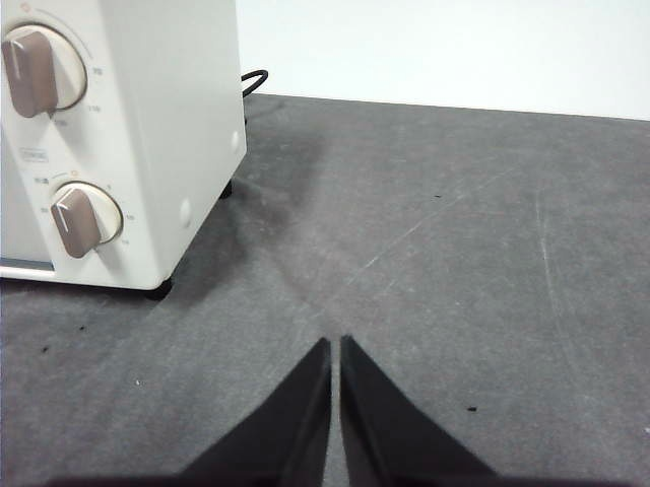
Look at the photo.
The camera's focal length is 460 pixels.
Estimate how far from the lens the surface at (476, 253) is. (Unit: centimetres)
It's about 37.0 cm away.

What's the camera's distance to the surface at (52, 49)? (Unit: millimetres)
Its depth is about 196 mm.

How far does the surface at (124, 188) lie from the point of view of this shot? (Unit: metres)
Roughly 0.235 m.

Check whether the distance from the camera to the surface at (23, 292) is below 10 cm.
no

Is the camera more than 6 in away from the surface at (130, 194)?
yes

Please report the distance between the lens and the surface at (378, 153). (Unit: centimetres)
I'd estimate 52.9 cm.

